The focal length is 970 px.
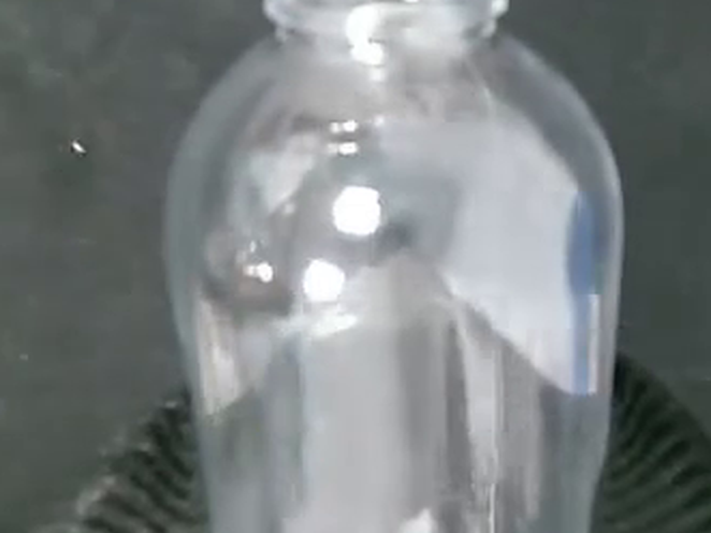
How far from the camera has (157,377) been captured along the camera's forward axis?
167 millimetres

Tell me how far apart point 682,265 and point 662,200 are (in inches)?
0.49

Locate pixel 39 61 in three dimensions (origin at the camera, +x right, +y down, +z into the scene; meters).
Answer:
(-0.045, -0.030, 0.146)

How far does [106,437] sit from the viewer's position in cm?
17.1

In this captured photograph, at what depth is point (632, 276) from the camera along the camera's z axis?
0.161 meters

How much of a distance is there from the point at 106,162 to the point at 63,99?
1.1cm

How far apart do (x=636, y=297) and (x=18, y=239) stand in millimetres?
100

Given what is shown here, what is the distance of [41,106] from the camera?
0.488 feet

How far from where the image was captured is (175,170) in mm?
152

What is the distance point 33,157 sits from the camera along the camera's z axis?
0.152m

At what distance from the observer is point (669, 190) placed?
15.4cm

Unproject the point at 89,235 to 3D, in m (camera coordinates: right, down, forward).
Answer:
(-0.041, -0.005, 0.157)

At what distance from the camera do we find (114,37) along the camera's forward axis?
0.145 metres

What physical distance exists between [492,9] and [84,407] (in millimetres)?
93

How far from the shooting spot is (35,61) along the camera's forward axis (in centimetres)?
14.6

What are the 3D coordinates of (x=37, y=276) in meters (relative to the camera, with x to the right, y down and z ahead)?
(-0.049, 0.001, 0.159)
